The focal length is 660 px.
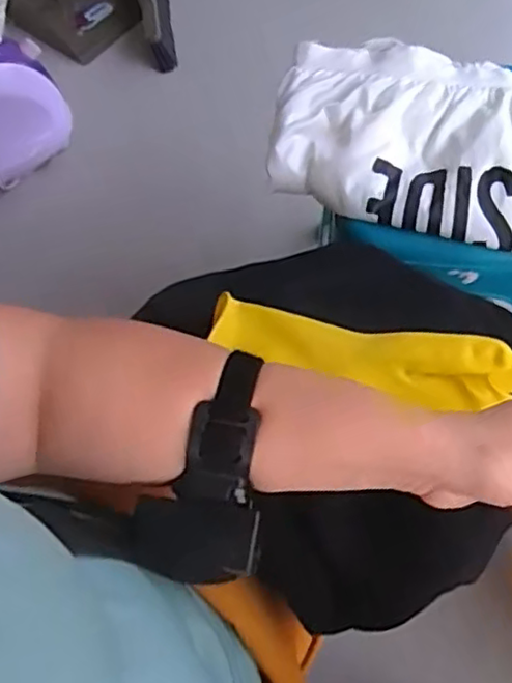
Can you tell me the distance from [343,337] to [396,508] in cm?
13.0

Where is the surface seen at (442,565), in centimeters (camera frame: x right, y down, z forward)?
(13.1, 15.1, 48.3)

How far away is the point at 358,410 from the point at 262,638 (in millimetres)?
174

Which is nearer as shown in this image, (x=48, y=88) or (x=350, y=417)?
(x=350, y=417)

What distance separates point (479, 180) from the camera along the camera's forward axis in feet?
2.17

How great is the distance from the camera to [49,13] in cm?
140.9

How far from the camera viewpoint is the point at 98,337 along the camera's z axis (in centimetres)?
39.4

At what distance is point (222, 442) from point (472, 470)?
0.451ft

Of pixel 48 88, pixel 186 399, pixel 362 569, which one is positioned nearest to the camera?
pixel 186 399

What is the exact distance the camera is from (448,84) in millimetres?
708

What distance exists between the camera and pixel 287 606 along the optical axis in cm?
48.5

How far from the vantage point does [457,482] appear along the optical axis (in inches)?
14.76

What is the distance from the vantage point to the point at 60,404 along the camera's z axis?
37.4 cm

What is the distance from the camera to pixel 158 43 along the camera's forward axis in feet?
4.25

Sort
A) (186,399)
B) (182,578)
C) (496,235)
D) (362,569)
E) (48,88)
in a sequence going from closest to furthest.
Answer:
1. (186,399)
2. (182,578)
3. (362,569)
4. (496,235)
5. (48,88)

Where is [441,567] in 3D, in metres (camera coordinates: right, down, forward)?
(0.131, 0.152, 0.483)

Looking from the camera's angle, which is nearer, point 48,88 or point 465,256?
point 465,256

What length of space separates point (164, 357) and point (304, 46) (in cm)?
52.2

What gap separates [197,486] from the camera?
0.40 m

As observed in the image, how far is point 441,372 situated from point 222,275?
24.5 centimetres

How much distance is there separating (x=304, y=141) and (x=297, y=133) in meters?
0.01

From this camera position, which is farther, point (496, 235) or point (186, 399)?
point (496, 235)

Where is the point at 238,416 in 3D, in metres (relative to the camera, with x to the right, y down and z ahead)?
(-0.007, 0.038, 0.383)
